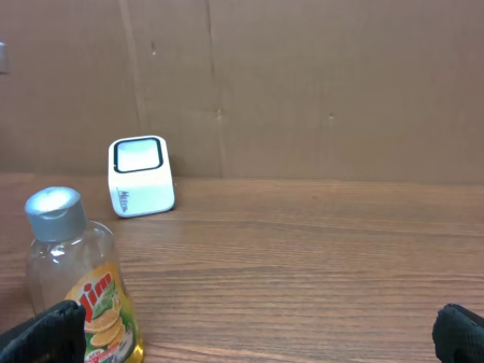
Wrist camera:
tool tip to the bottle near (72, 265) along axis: 113 mm.
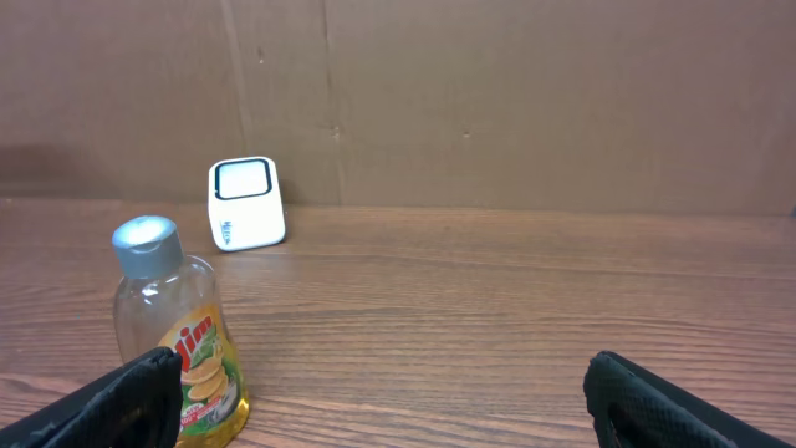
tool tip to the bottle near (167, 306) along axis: 113 mm.
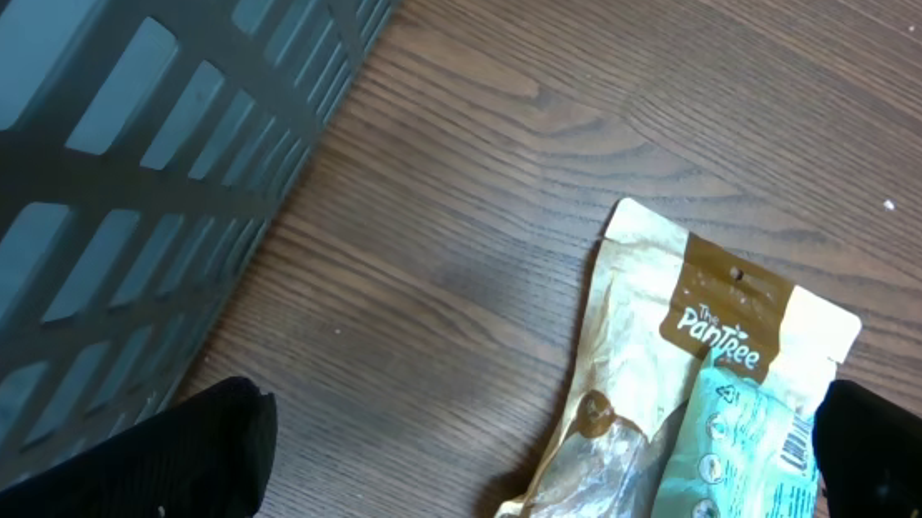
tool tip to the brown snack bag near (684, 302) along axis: 163 mm.
